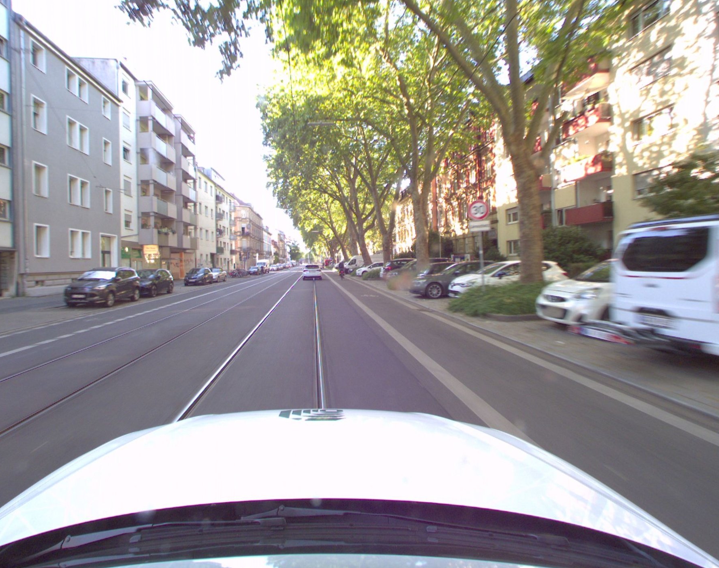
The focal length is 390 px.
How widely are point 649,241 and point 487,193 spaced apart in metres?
35.1

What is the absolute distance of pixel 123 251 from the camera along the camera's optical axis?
28774mm

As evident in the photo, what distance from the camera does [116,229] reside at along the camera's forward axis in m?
27.3

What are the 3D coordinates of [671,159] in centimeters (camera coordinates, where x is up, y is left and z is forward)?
(584, -1439, 2035)

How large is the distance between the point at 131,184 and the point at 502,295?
101 feet

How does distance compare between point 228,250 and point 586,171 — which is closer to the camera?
point 586,171

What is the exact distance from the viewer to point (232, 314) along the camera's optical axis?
1131 centimetres

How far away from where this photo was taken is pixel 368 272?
33.6 metres

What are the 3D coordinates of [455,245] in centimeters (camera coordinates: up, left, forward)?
(454, -1077, 4766)

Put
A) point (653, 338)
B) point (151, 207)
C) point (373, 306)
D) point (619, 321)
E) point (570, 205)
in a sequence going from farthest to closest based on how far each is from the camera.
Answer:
point (151, 207), point (570, 205), point (373, 306), point (619, 321), point (653, 338)

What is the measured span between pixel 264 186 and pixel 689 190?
46.0 meters

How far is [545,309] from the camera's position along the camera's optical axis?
9047 mm

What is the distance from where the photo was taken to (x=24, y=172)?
58.2 ft

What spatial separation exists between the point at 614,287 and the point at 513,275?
240 inches

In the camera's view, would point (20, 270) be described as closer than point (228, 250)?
Yes

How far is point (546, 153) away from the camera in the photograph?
11.8 m

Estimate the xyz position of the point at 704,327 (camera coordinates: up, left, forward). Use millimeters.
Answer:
(-503, -4206, 5573)

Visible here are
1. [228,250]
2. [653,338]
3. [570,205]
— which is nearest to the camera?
[653,338]

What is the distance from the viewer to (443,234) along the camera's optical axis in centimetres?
5271

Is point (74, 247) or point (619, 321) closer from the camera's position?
point (619, 321)

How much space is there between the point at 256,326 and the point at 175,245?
32.0 meters

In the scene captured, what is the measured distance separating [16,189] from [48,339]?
15159mm

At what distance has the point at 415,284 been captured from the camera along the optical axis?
16.9 meters
